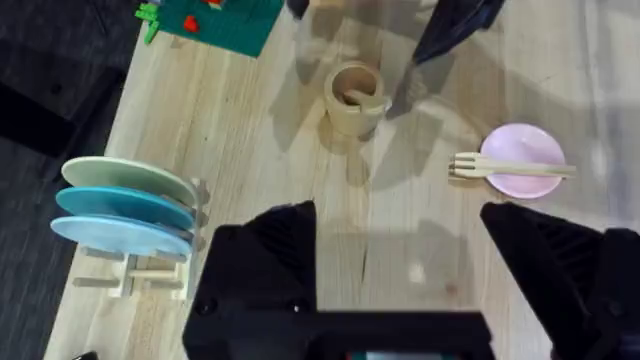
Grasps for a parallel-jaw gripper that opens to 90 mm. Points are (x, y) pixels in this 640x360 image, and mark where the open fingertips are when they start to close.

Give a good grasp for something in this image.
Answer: [[317, 102], [395, 98]]

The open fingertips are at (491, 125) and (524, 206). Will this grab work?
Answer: Yes

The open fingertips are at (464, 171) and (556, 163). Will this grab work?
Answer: No

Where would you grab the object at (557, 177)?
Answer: [[481, 133], [540, 203]]

